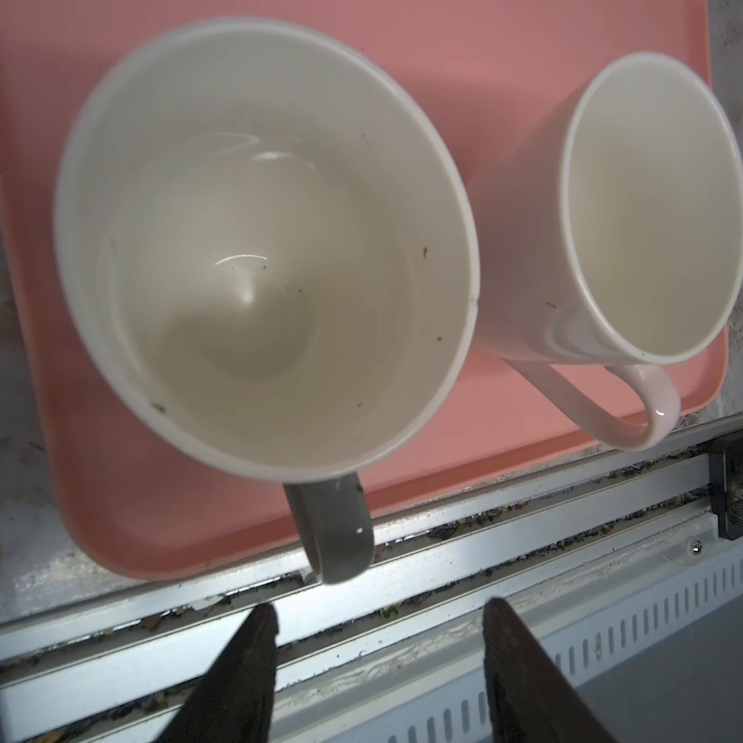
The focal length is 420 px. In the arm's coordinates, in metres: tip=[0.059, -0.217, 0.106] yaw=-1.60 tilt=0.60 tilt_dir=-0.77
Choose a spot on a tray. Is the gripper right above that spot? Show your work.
Tray: pixel (467, 39)
Spot straight below the gripper: (288, 501)
Offset right in the image ≈ 0.092 m
Offset up in the image ≈ 0.209 m
Image right, in the arm's axes = (cos(yaw), sin(yaw)) = (cos(-1.60), sin(-1.60)) = (-0.029, -1.000)
Image up, in the arm's axes = (-sin(yaw), cos(yaw)) = (1.000, -0.029)
Move = offset right * image right + offset up * image up = 0.092 * (-0.029, -1.000) + 0.209 * (1.000, -0.029) = (0.206, -0.098) m
Target = tip + move = (0.059, -0.217) + (0.206, -0.098) = (0.265, -0.315) m
Distance to move = sqrt(0.206^2 + (-0.098)^2) = 0.228 m
Lined up (within 0.02 m)? 0.228 >= 0.02, so no
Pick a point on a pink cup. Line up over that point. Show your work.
Pink cup: pixel (652, 205)
Spot straight below the gripper: (288, 501)
Offset right in the image ≈ 0.117 m
Offset up in the image ≈ 0.109 m
Image right, in the arm's axes = (cos(yaw), sin(yaw)) = (cos(-1.60), sin(-1.60)) = (-0.029, -1.000)
Image up, in the arm's axes = (-sin(yaw), cos(yaw)) = (1.000, -0.029)
Move = offset right * image right + offset up * image up = 0.117 * (-0.029, -1.000) + 0.109 * (1.000, -0.029) = (0.106, -0.120) m
Target = tip + move = (0.059, -0.217) + (0.106, -0.120) = (0.165, -0.337) m
Distance to move = sqrt(0.106^2 + (-0.120)^2) = 0.160 m
Lined up before moving (within 0.02 m)? 0.160 >= 0.02, so no
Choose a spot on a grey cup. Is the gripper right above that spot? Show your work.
Grey cup: pixel (267, 251)
Spot straight below the gripper: (288, 501)
Offset right in the image ≈ -0.012 m
Offset up in the image ≈ 0.094 m
Image right, in the arm's axes = (cos(yaw), sin(yaw)) = (cos(-1.60), sin(-1.60)) = (-0.029, -1.000)
Image up, in the arm's axes = (-sin(yaw), cos(yaw)) = (1.000, -0.029)
Move = offset right * image right + offset up * image up = -0.012 * (-0.029, -1.000) + 0.094 * (1.000, -0.029) = (0.094, 0.009) m
Target = tip + move = (0.059, -0.217) + (0.094, 0.009) = (0.153, -0.208) m
Distance to move = sqrt(0.094^2 + 0.009^2) = 0.094 m
Lined up (within 0.02 m)? 0.094 >= 0.02, so no
